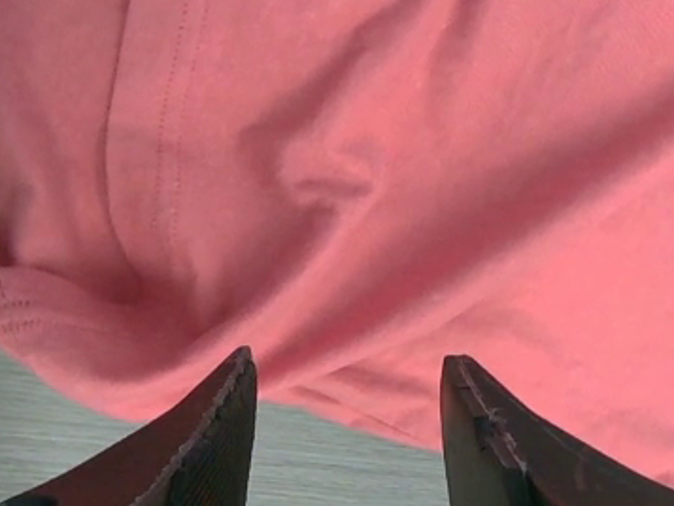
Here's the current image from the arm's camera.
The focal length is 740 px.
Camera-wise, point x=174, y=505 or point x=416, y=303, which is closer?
Point x=174, y=505
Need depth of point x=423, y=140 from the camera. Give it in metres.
0.258 m
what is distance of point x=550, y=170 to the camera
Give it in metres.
0.271 m
